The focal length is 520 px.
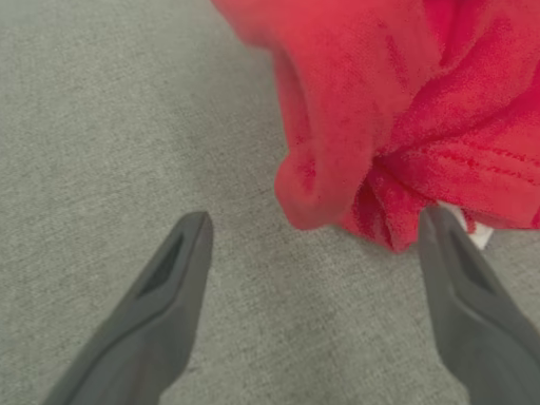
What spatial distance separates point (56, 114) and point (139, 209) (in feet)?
0.229

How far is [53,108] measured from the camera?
21.5 centimetres

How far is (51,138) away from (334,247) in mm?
123

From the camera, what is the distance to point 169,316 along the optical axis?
0.280 ft

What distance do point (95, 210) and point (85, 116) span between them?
4.8 centimetres

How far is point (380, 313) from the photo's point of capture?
5.32 inches

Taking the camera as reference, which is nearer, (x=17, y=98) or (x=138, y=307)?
(x=138, y=307)

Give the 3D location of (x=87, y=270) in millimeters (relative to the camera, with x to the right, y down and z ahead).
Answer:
(-56, 21, 165)

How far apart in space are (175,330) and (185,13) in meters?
0.185

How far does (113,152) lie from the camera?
0.190 m

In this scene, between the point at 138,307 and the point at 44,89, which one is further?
the point at 44,89

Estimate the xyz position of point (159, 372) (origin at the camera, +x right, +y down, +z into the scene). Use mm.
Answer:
(-17, 27, 84)

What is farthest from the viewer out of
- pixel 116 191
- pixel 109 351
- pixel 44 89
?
pixel 44 89

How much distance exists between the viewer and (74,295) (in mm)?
161

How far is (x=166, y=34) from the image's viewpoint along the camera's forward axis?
0.745ft

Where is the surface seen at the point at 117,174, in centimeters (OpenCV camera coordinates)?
(-5.3, -1.0, 18.4)

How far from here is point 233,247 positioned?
15.5 centimetres

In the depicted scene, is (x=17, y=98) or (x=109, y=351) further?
(x=17, y=98)

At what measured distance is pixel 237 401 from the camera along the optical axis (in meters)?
0.131

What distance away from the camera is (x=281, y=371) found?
132 millimetres

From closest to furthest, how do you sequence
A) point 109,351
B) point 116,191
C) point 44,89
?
point 109,351, point 116,191, point 44,89

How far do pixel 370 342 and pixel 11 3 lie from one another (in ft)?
0.878

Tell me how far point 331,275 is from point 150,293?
6.6 centimetres
